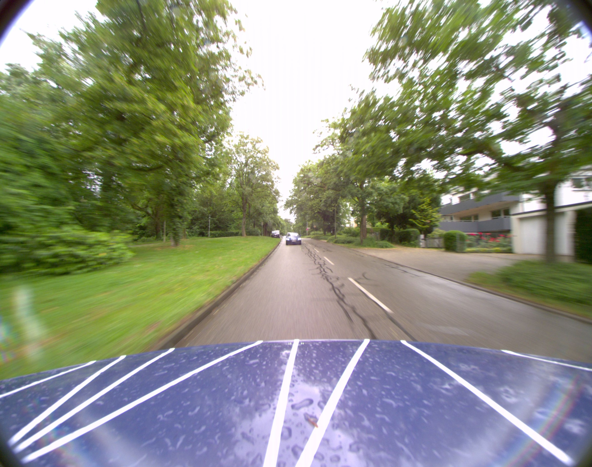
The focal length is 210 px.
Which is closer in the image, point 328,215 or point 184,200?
point 184,200

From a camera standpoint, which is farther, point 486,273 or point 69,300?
point 486,273

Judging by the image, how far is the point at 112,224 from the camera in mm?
9915

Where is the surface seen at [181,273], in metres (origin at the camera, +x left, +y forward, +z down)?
(4.12, 7.42, 1.37)

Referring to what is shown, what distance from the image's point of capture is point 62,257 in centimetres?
593

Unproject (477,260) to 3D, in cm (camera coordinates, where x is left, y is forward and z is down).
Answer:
(-998, 1153, 139)

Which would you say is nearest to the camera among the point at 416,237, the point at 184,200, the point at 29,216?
the point at 29,216

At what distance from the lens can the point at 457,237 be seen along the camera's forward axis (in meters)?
14.2

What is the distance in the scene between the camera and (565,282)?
5106 mm

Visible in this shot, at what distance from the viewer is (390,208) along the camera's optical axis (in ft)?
66.8

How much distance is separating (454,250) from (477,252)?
132 cm

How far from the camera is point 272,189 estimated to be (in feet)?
90.7

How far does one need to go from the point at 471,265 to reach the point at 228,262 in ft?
39.6

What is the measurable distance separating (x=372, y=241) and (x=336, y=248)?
18.5 feet

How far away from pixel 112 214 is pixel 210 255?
4.89 metres

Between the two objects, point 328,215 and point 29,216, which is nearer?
point 29,216

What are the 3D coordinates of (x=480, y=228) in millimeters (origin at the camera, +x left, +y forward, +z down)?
(-19505, 22077, -771)

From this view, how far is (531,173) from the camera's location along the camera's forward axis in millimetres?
6694

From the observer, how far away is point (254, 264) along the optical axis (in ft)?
32.3

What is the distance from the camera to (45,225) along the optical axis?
654 cm

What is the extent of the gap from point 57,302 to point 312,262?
9384 mm

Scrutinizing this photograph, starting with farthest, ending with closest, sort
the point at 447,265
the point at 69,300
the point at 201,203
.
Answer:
the point at 201,203 > the point at 447,265 > the point at 69,300

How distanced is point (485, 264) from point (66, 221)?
17.4 m
